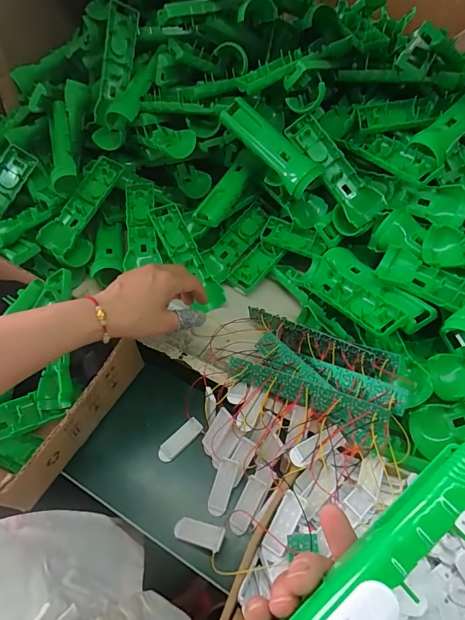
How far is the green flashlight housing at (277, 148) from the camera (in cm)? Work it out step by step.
Edge pixels: (228, 108), (309, 185)
Physical size ~ 15.0 cm
Size in the image = sqrt((309 - 228)**2 + (185 - 108)**2) = 112 px
Focal length ~ 390 px
Distance from the camera = focal length * physical size / size in the image = 390 * 15.0 / 112 = 52.2 cm
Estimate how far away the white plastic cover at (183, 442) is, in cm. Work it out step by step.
Edge pixels: (159, 459), (199, 422)
Physical size ~ 6.6 cm
Size in the image = sqrt((199 - 159)**2 + (459 - 422)**2) = 54 px
Distance from the camera = focal length * physical size / size in the image = 390 * 6.6 / 54 = 47.7 cm
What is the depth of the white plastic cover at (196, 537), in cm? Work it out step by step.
Edge pixels: (175, 524), (222, 542)
Physical size ~ 5.1 cm
Size in the image = sqrt((222 - 175)**2 + (542 - 524)**2) = 50 px
Distance from the camera = focal length * physical size / size in the image = 390 * 5.1 / 50 = 39.8 cm
